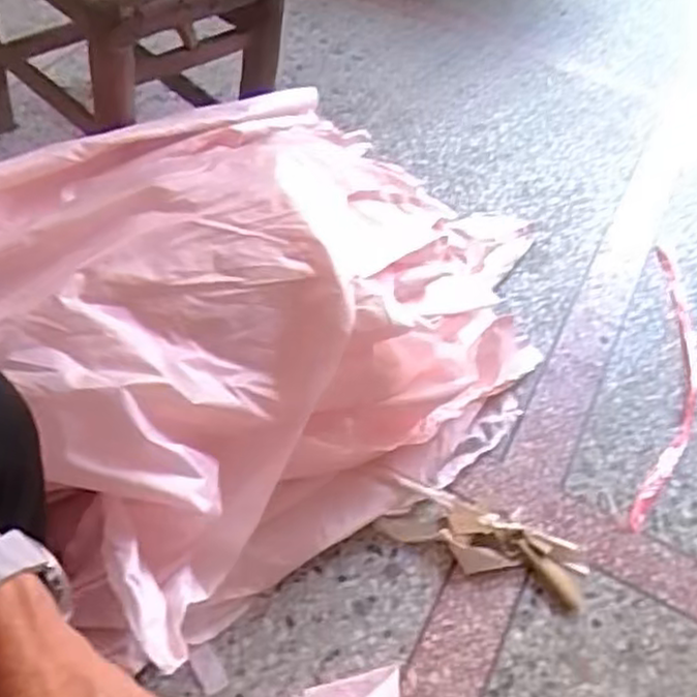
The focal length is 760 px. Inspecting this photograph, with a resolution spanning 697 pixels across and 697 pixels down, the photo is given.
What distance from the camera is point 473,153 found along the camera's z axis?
3.801 ft

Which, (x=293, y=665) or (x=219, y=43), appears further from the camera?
(x=219, y=43)

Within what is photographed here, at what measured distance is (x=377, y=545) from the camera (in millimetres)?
764

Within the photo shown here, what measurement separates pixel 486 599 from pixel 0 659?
1.914ft

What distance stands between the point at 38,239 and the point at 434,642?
512mm

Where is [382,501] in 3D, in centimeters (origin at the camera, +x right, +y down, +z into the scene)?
(3.3, 15.3, 76.9)

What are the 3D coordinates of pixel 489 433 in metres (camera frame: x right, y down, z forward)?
(0.158, 0.096, 0.865)

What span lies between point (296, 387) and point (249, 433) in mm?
57

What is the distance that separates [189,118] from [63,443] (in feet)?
1.44

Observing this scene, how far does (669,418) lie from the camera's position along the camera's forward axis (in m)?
0.91

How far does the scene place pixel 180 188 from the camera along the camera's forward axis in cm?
67.7

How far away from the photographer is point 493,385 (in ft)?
2.84

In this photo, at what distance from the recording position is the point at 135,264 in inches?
24.57

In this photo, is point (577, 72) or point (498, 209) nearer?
point (498, 209)

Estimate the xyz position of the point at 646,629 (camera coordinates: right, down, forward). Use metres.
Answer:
(0.286, 0.270, 0.753)

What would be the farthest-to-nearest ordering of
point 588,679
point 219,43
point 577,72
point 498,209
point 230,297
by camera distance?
point 577,72, point 498,209, point 219,43, point 588,679, point 230,297

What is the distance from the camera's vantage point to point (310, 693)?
0.67 m

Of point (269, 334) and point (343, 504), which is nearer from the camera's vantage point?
point (269, 334)

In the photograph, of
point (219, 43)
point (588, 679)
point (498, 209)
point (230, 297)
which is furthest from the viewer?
point (498, 209)

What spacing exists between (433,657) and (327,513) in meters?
0.16

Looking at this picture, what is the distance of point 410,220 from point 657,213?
481 millimetres

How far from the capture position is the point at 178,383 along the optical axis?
0.61 metres

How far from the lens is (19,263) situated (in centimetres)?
63.4
